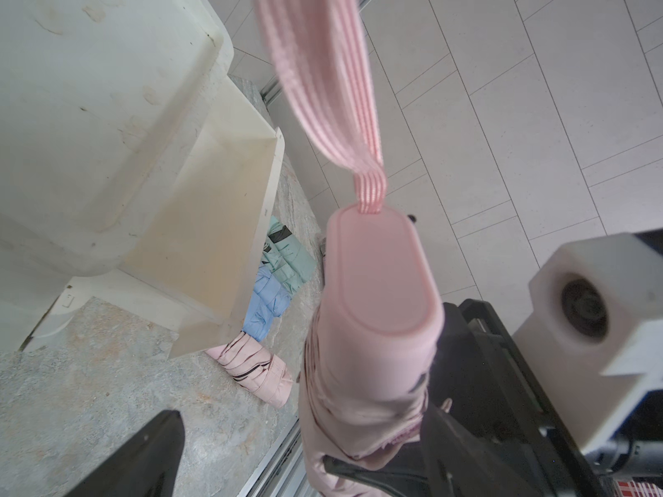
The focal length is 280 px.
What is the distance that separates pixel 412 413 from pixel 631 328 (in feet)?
0.22

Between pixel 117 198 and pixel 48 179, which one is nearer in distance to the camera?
pixel 48 179

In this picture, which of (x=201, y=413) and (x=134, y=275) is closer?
(x=134, y=275)

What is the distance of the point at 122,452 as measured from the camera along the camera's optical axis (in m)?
0.07

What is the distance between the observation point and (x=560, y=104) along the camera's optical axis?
61.6 cm

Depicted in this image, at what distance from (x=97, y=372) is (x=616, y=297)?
16.66 inches

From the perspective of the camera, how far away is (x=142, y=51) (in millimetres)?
200

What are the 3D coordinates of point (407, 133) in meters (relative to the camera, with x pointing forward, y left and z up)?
(0.729, -0.184, 0.266)

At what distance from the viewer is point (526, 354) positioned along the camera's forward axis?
0.474 feet

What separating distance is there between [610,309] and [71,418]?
423 mm

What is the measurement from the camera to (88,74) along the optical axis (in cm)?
16.0

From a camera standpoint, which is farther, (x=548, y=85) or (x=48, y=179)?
(x=548, y=85)

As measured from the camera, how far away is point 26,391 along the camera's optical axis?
238 millimetres

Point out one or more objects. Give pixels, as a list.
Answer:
- pulled-out drawer [218, 193]

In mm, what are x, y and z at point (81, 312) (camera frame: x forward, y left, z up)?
(294, 294, -69)

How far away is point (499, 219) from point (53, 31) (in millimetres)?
780

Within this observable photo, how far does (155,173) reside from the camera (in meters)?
0.17

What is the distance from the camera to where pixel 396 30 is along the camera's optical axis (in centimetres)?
69.2
